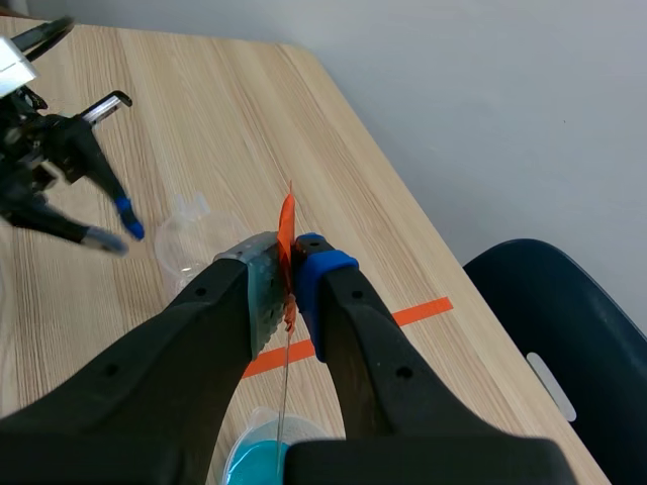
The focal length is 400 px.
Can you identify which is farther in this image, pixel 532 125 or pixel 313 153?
pixel 532 125

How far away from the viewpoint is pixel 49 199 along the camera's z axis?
1.510ft

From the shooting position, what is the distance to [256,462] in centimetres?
35.5

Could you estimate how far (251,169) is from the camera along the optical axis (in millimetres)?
599

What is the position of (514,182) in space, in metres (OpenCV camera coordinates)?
(0.491, -0.154, 1.046)

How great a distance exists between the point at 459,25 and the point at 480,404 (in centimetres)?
71.8

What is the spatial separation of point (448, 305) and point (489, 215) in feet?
2.20

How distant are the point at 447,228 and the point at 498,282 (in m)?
0.58

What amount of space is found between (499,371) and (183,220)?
18.01 inches

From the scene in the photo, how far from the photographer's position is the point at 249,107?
68.8 centimetres

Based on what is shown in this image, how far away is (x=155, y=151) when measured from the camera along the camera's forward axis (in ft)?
1.83

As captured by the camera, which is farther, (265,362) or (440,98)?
(440,98)

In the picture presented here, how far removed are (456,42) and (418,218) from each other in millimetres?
431

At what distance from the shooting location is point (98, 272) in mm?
427

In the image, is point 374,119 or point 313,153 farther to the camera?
point 374,119

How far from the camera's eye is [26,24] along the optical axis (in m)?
0.63

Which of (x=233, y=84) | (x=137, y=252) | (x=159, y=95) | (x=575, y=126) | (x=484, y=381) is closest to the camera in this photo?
(x=137, y=252)

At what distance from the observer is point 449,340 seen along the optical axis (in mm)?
526

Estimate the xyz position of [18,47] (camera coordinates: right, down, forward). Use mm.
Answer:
(-177, -110, 222)

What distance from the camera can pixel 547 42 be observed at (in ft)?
2.59

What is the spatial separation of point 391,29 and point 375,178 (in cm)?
37.1

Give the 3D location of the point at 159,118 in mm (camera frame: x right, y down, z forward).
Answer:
(-260, -186, 600)

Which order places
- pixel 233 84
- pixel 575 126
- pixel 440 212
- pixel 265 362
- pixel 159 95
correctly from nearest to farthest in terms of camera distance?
pixel 265 362 < pixel 159 95 < pixel 233 84 < pixel 575 126 < pixel 440 212
